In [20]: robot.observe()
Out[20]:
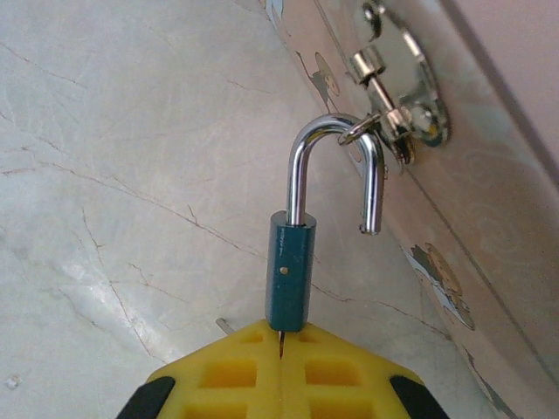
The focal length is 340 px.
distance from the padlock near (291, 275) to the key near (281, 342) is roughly 0.6 inches
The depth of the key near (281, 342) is 3.1 inches.
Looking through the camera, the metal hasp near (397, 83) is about 2.1 inches away.
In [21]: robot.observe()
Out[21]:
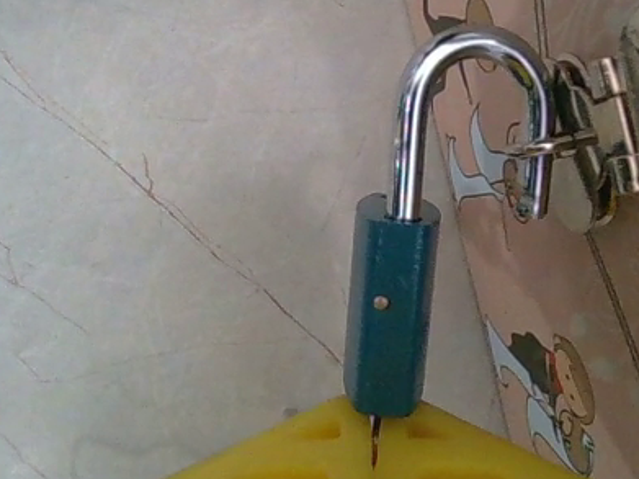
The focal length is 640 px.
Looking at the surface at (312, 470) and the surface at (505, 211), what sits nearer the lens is the surface at (312, 470).
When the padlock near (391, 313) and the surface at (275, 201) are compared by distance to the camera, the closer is the padlock near (391, 313).
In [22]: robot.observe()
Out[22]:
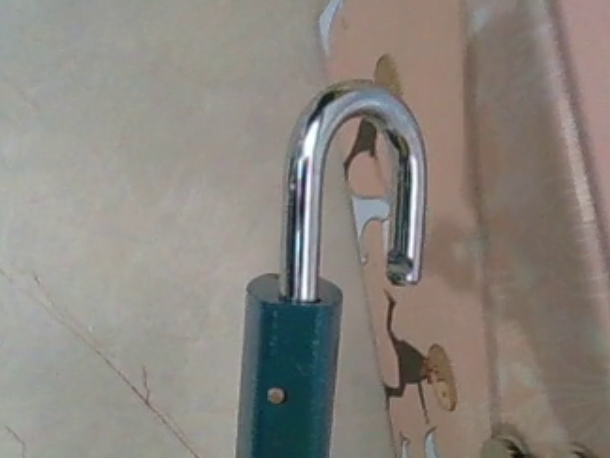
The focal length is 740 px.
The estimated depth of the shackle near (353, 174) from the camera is 7.0 inches.
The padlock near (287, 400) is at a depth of 3.0 inches.
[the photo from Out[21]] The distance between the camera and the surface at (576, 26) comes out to 2.7 inches.
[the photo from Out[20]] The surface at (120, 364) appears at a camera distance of 5.0 inches.
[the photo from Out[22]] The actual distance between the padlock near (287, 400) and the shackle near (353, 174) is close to 4.2 inches.
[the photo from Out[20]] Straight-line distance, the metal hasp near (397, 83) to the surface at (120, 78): 4.5 inches.
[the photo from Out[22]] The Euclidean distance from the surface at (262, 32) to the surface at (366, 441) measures 4.0 inches.
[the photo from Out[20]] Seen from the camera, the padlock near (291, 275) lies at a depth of 3.0 inches.
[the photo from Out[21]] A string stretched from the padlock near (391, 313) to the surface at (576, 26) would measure 1.5 inches.
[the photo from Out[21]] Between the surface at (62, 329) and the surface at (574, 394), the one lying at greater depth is the surface at (62, 329).
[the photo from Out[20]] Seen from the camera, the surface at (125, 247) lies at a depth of 5.0 inches.
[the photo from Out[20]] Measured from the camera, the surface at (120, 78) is 5.2 inches away.
